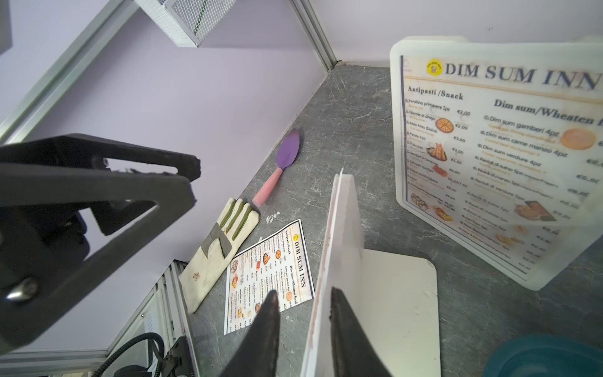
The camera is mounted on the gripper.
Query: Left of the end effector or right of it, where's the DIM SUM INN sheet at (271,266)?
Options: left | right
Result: left
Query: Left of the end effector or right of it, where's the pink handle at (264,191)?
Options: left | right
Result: left
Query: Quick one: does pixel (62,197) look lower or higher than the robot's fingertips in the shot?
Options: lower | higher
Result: higher
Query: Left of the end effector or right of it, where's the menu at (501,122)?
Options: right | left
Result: right
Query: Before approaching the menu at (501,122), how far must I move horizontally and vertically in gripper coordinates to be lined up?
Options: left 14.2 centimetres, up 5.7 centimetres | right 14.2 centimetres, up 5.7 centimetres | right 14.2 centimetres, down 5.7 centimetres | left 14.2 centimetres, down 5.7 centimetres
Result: right 14.2 centimetres, up 5.7 centimetres
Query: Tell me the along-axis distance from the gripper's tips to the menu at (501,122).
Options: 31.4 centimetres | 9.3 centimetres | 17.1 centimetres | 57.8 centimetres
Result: 9.3 centimetres
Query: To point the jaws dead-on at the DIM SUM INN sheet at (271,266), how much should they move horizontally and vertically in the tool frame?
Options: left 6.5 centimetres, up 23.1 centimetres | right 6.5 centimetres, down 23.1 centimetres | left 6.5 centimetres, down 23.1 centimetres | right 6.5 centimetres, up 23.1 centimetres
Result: left 6.5 centimetres, down 23.1 centimetres
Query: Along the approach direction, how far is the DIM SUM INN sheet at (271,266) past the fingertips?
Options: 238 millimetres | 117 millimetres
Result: 238 millimetres
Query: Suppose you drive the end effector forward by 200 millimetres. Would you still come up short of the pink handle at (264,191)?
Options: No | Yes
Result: Yes
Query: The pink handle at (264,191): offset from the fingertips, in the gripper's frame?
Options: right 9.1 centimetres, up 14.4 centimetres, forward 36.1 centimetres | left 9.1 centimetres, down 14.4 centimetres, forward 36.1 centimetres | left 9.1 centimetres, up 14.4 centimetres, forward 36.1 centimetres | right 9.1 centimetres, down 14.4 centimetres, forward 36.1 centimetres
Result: left 9.1 centimetres, down 14.4 centimetres, forward 36.1 centimetres
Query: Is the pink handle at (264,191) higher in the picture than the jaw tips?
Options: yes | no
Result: yes
